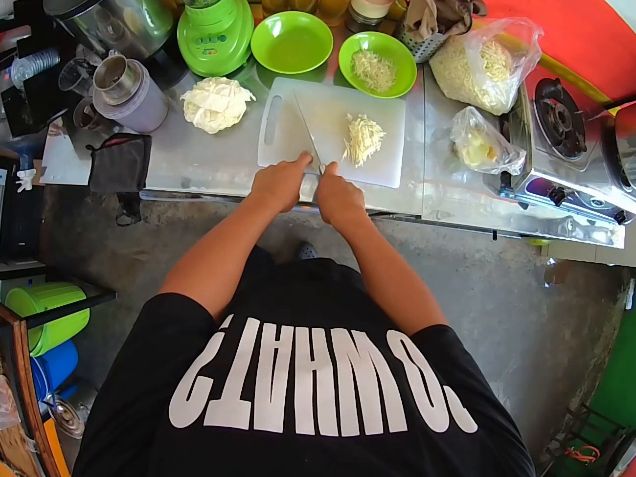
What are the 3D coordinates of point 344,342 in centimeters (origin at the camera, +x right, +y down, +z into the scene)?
(3.0, 11.8, 32.5)

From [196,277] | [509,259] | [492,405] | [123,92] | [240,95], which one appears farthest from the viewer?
[509,259]

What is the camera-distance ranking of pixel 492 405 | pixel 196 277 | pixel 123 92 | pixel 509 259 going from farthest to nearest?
1. pixel 509 259
2. pixel 123 92
3. pixel 196 277
4. pixel 492 405

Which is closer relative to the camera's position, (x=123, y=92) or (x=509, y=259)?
(x=123, y=92)

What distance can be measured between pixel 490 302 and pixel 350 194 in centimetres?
139.2

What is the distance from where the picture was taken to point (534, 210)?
2.169 feet

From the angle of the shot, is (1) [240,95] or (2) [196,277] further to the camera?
(1) [240,95]

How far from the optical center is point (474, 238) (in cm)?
146.5

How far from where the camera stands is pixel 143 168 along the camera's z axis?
564mm

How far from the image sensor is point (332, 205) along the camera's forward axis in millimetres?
497

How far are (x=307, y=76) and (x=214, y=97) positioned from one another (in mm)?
224

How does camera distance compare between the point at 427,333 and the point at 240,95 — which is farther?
the point at 240,95

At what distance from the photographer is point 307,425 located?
0.202 m

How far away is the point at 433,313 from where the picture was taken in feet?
1.264

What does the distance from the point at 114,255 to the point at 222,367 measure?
1.430 m

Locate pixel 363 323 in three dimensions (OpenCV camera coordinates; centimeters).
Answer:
(6.0, 11.2, 38.1)

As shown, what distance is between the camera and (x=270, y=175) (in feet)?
1.642

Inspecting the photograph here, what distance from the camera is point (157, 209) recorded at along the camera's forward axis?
1321mm

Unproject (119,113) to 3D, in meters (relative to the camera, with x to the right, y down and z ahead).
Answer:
(-0.370, -0.230, 0.434)

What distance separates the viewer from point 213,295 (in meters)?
0.341

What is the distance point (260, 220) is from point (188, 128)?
0.335 metres

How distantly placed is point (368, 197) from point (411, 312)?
29.5 cm

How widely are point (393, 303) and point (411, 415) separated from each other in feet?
0.654
